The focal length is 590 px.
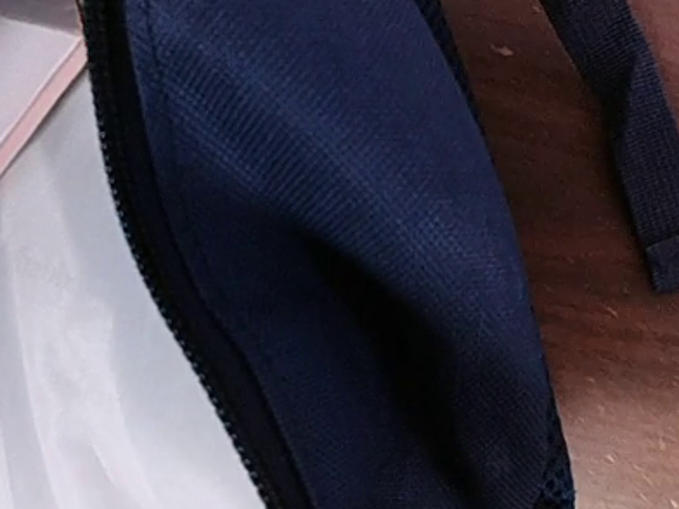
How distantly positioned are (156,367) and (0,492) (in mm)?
124

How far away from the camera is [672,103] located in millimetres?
159

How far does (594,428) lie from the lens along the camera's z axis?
16.4 centimetres

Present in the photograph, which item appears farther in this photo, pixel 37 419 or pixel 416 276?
pixel 37 419

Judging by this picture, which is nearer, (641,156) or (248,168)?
(248,168)

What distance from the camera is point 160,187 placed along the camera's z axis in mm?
67

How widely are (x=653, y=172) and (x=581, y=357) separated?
0.196 feet

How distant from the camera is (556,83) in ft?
0.559

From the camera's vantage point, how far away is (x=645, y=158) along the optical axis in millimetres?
157

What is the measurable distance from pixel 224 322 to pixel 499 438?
64 mm

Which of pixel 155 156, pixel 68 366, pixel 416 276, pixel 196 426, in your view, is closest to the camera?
pixel 155 156

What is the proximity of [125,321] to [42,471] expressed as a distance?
0.285 feet

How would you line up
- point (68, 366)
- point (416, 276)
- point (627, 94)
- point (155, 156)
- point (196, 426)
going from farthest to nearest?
1. point (68, 366)
2. point (196, 426)
3. point (627, 94)
4. point (416, 276)
5. point (155, 156)

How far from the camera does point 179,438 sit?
18.7 centimetres

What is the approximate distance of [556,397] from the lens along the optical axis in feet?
0.551

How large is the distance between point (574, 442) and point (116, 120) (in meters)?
0.159

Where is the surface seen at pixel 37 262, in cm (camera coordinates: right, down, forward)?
(-11.8, 0.3, 21.0)

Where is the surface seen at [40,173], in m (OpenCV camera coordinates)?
(-0.115, -0.031, 0.205)

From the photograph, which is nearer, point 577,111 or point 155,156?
point 155,156

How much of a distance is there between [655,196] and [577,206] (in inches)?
0.97

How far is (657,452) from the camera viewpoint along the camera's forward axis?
0.515ft

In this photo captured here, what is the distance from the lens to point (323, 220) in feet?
0.275

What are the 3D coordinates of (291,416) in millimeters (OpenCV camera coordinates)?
(-6, 21, 75)
